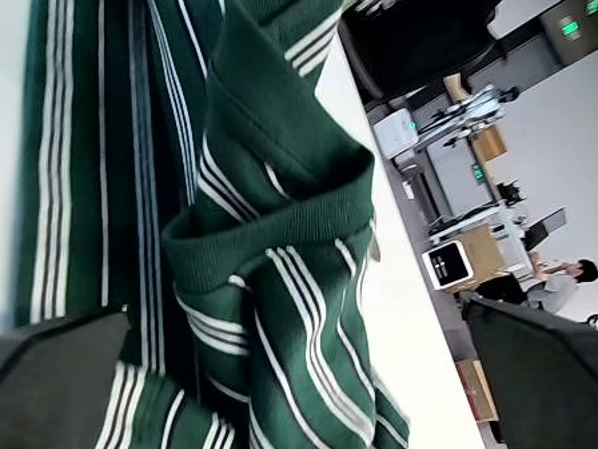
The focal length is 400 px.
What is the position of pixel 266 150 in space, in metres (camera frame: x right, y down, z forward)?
(-0.010, -0.023, 0.131)

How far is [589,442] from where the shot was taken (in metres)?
0.055

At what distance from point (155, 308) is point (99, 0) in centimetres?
15.2

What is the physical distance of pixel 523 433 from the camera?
7.3 cm

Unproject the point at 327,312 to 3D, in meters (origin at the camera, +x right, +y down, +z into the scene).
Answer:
(0.010, 0.031, 0.139)

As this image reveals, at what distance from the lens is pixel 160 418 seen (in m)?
0.129

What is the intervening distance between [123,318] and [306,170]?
7.1cm

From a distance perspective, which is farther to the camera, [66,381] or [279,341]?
[279,341]

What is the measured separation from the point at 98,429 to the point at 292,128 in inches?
3.78

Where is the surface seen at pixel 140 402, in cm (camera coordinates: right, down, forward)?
(-5.1, 5.8, 12.7)

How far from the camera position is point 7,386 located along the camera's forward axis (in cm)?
5.8

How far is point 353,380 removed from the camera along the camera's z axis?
5.58 inches

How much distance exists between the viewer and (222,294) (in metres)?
0.138

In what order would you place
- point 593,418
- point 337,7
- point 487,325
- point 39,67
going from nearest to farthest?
point 593,418 < point 487,325 < point 337,7 < point 39,67

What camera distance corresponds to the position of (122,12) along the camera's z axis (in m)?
0.211

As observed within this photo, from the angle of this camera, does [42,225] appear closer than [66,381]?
No

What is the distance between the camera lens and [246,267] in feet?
0.451

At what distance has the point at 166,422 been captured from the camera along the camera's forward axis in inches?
5.09

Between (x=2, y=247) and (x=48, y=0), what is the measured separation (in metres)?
0.120

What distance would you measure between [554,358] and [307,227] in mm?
82

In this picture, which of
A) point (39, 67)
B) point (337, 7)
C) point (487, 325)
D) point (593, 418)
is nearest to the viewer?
point (593, 418)

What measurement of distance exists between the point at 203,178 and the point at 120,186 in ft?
0.155
